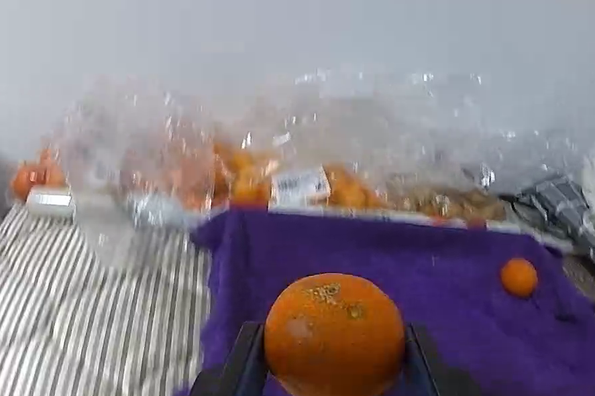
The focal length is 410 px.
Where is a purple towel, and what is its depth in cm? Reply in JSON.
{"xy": [540, 350], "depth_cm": 32.4}
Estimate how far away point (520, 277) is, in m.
0.38
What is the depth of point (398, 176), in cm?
45.7
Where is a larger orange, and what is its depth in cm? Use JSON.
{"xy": [335, 332], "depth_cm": 10.3}
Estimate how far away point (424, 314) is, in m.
0.34
